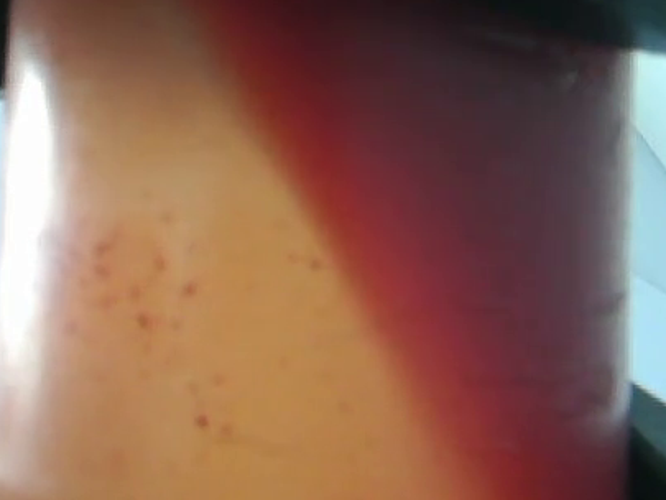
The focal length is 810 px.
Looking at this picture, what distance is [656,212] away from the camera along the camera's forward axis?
430 millimetres

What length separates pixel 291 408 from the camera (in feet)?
0.226

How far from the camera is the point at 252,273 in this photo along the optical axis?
68 millimetres

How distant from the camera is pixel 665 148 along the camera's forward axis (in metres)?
0.425

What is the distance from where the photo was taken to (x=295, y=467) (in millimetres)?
69

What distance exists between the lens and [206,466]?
0.069 meters

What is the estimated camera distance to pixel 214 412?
6.9cm

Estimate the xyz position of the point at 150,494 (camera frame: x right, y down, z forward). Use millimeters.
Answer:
(-16, 21, 71)

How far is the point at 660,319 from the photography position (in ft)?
1.375

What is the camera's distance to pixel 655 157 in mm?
441
